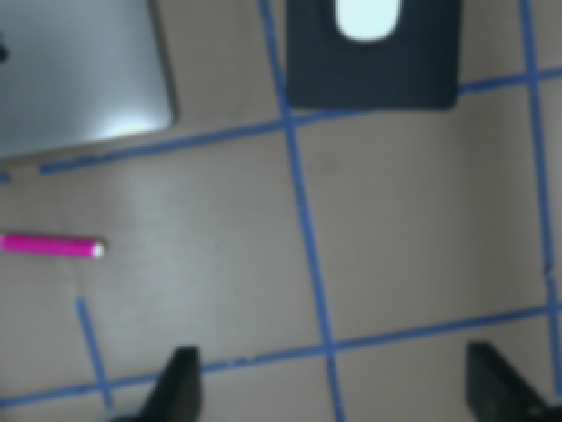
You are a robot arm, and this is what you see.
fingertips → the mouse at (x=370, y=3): 33.2 cm
